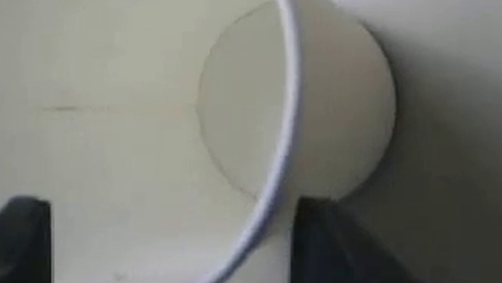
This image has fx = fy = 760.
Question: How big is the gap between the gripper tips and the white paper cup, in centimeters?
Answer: ~7.7 cm.

